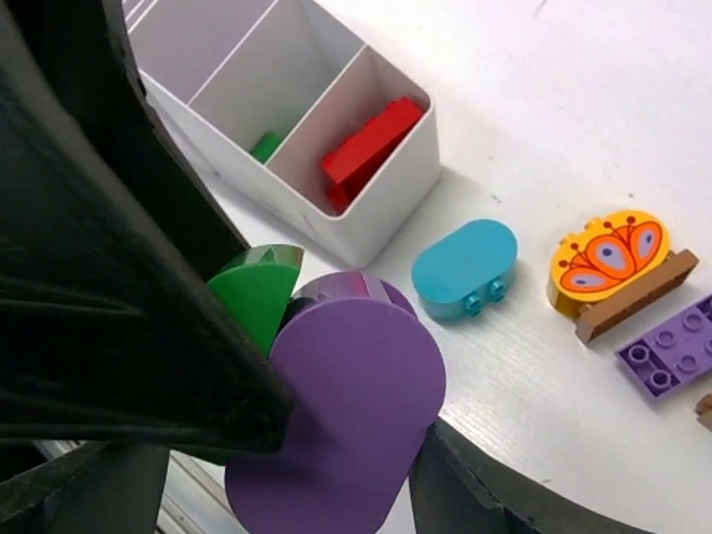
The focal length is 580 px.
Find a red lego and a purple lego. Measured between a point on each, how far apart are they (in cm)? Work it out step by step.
Red lego: at (352, 165), depth: about 33.1 cm
Purple lego: at (699, 339), depth: about 29.4 cm
Gap in the image plane: about 20.2 cm
Depth gap = 33.1 - 29.4 = 3.7 cm
Total distance = sqrt(gap in the image plane^2 + depth gap^2) = sqrt(20.2^2 + 3.7^2) = 20.5 cm
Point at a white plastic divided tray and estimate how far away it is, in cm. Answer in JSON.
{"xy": [239, 69], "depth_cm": 32.9}
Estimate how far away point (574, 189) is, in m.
0.36
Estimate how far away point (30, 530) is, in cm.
7.8
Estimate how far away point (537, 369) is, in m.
0.33
